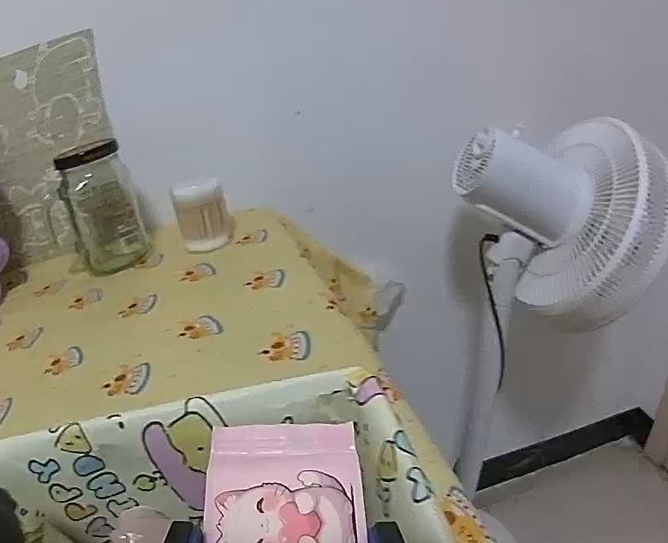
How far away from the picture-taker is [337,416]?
6.89 inches

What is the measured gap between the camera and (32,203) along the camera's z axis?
592 millimetres

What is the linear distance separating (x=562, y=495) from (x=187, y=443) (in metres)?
1.153

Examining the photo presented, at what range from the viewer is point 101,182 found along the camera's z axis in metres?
0.508

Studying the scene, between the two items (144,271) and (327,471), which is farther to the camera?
(144,271)

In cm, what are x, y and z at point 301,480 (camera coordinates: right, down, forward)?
(-0.8, 5.1, 12.1)

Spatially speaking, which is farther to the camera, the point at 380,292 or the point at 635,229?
the point at 380,292

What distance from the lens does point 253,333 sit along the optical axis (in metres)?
0.392

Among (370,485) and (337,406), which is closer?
(370,485)

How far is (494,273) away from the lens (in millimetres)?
652

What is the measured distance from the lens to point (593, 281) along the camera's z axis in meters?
0.550

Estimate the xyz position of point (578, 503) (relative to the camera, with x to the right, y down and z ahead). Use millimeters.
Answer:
(578, 493, 1036)

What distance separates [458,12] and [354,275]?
1.350ft

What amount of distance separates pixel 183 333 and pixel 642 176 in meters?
0.508

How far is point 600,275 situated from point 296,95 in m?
0.419

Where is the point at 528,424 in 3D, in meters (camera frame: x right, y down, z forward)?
(0.419, 0.303, 1.034)

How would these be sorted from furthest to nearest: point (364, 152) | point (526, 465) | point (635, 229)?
point (526, 465)
point (364, 152)
point (635, 229)

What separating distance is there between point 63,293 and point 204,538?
48.4cm

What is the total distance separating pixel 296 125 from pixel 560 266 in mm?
368

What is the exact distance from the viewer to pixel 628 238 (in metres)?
0.516

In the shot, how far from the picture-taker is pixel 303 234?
2.333ft

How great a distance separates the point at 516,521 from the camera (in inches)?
39.72

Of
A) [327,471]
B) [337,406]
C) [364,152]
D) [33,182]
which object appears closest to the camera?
[327,471]
